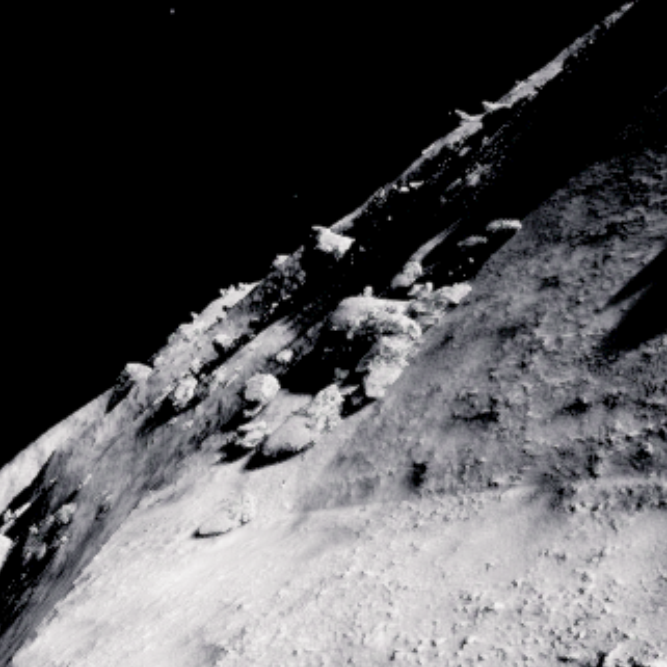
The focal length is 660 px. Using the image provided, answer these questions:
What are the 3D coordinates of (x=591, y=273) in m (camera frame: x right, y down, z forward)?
(3.50, -0.78, 9.52)

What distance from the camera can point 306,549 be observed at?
737cm

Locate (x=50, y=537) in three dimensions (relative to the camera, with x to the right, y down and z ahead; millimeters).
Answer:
(-14949, 10803, 33286)

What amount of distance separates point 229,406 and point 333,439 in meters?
21.4

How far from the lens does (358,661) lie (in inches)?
170

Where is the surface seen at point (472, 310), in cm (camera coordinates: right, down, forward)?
(236, -34, 1178)

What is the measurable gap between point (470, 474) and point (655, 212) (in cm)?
517

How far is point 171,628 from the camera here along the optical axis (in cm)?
627

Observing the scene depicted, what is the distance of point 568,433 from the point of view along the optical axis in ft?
21.2

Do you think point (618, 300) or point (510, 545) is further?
point (618, 300)

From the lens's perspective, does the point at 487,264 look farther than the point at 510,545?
Yes

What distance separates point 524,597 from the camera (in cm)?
419

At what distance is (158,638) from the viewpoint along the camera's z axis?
6.10 meters

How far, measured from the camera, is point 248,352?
3672 centimetres

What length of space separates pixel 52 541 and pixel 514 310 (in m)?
30.0

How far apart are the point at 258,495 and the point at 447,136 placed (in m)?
64.2

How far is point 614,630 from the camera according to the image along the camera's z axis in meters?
3.44

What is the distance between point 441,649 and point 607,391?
11.6ft

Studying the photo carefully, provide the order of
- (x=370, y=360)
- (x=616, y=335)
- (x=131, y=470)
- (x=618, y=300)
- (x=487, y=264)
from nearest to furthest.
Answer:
(x=616, y=335) → (x=618, y=300) → (x=370, y=360) → (x=487, y=264) → (x=131, y=470)

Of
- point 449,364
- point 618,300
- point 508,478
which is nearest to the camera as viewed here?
point 508,478

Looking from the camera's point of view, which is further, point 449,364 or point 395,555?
point 449,364

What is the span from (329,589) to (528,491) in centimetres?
200

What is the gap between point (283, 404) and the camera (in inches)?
521
